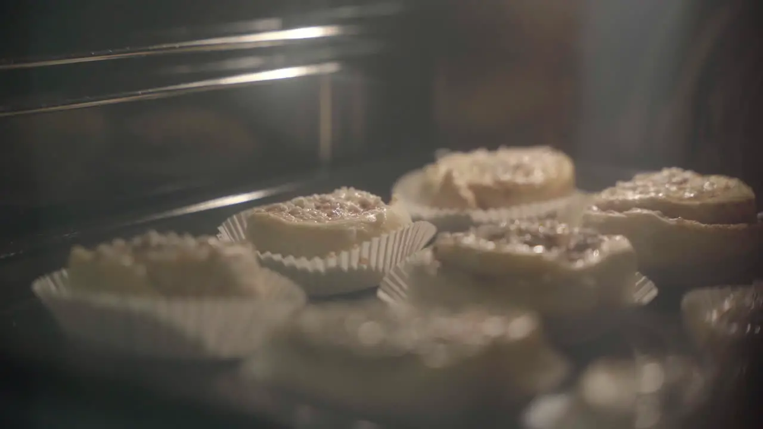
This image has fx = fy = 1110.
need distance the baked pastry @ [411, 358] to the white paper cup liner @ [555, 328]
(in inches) 2.1 in
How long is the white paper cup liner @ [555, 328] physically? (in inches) 3.0 in
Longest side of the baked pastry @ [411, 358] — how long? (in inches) 3.0 in
